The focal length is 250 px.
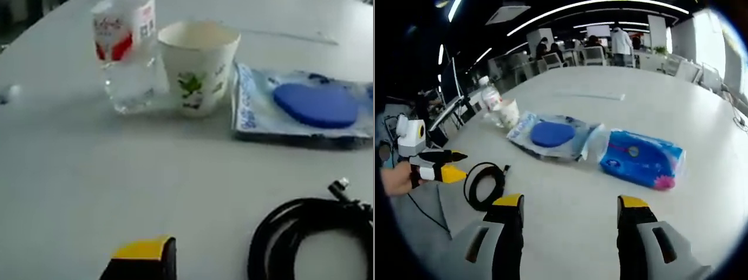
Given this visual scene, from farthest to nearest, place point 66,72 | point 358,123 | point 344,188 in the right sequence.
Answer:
point 66,72 > point 358,123 > point 344,188

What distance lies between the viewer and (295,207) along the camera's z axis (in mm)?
165

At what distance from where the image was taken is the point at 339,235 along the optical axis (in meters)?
0.153

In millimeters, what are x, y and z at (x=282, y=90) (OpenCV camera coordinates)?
(108, -57, 266)

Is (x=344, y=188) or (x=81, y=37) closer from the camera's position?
(x=344, y=188)

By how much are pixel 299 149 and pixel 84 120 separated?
227mm

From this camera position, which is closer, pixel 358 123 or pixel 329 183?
pixel 329 183

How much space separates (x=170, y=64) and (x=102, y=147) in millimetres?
100

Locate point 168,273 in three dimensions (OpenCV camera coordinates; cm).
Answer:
(-1.1, 5.2, 9.1)

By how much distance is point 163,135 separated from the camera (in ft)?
0.787

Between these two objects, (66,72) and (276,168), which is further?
(66,72)

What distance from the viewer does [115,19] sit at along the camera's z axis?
0.612 feet

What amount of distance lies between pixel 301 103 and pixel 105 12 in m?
0.218

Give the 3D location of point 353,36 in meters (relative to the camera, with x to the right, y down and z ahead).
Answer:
(0.364, -0.244, 0.441)

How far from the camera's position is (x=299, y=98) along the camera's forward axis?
0.255m

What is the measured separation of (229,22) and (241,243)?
41.5 cm

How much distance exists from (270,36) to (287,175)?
304 mm

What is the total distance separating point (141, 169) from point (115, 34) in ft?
0.376

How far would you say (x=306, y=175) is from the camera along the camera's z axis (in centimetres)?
19.7

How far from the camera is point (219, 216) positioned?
0.586 ft

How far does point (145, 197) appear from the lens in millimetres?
194

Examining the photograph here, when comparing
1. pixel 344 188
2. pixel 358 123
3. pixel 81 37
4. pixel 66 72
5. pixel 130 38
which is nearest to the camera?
pixel 344 188

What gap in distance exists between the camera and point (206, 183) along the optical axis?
0.657 ft
